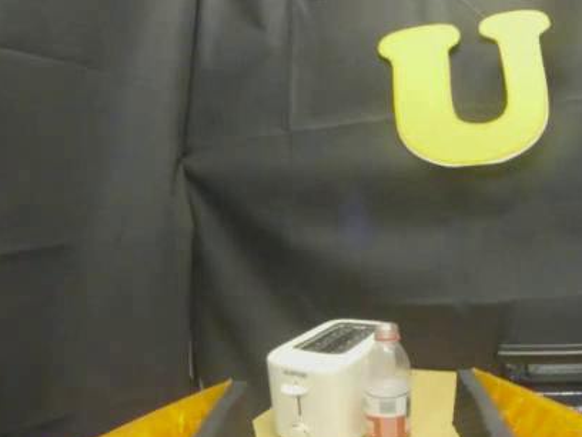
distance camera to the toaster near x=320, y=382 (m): 0.59
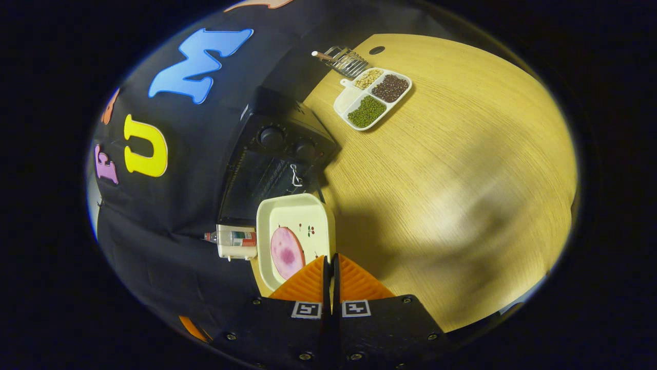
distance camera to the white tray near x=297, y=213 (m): 0.19
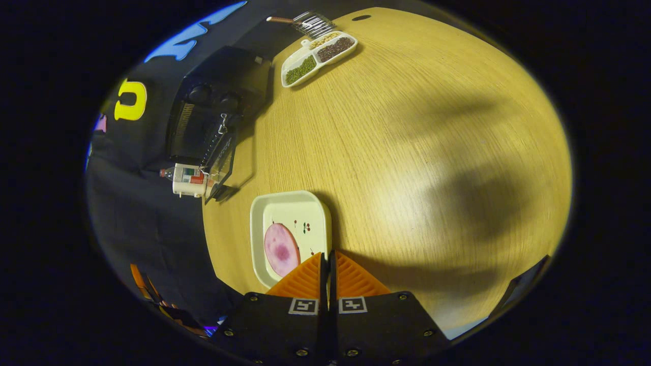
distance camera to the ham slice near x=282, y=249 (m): 0.19
